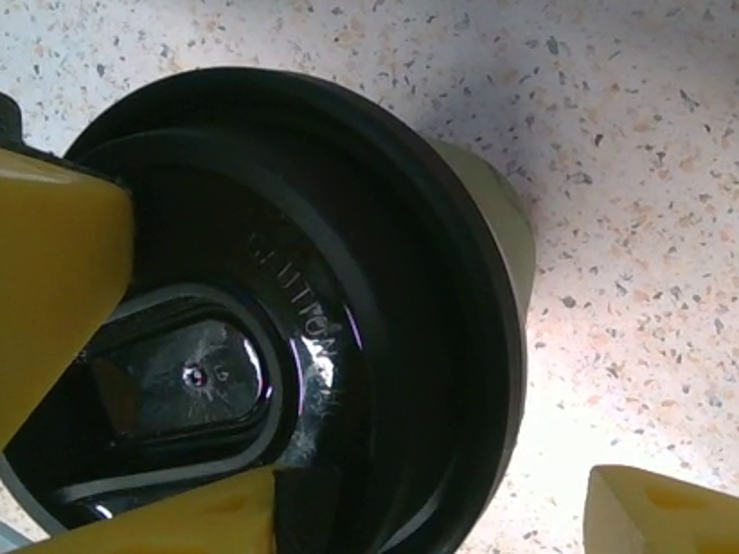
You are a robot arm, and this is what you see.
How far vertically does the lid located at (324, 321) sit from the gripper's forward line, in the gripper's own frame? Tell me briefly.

The lid located at (324, 321) is 1 in up.

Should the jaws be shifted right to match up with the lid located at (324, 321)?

No

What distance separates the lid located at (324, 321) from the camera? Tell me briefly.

It's roughly 4 in from the lens.

